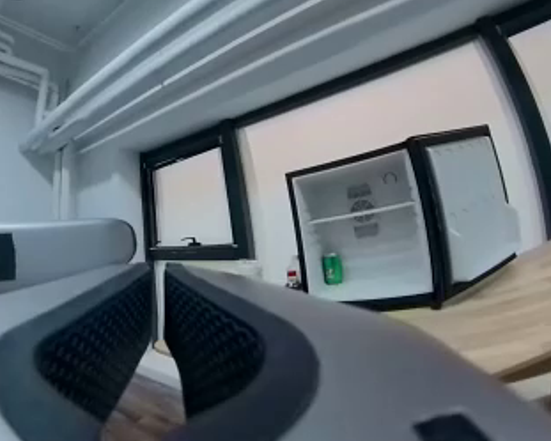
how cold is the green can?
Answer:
i can't tell how cold the can is from a photo.
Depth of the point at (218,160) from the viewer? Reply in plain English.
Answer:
It's roughly 6.0 feet from the lens.
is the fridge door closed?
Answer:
no, the fridge door is wide open.
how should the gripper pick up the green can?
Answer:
gently around its sides, without crushing it
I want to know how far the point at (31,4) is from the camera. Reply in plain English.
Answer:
About 3.9 feet from the camera.
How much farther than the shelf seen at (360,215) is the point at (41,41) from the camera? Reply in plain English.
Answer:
Just about 1.7 feet.
